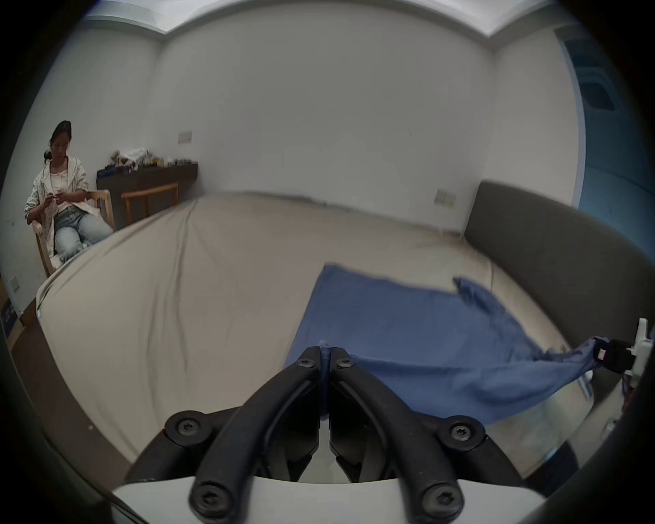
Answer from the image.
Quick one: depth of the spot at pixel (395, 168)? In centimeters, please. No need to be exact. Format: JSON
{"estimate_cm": 120}

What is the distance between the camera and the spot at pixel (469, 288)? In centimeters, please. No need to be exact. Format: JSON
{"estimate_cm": 53}

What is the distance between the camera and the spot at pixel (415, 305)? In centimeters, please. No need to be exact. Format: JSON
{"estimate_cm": 47}

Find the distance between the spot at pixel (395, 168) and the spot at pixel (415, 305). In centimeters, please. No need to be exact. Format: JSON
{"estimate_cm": 109}

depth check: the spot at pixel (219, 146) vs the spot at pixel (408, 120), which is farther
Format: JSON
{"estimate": "spot at pixel (219, 146)"}

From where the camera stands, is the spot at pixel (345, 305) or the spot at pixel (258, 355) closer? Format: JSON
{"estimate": "spot at pixel (258, 355)"}

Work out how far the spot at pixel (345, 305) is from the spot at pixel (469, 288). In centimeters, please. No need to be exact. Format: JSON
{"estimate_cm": 44}

